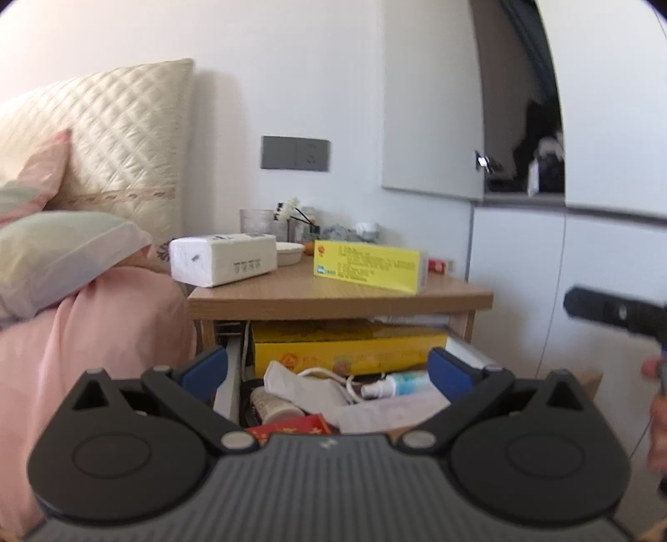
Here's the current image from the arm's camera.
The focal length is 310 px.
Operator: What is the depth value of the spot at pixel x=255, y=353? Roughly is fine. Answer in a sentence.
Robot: The spot at pixel x=255, y=353 sits 34 centimetres from the camera.
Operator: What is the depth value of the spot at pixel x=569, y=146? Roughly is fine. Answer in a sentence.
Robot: The spot at pixel x=569, y=146 sits 49 centimetres from the camera.
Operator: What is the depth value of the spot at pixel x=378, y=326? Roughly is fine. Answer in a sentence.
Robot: The spot at pixel x=378, y=326 sits 43 centimetres from the camera.
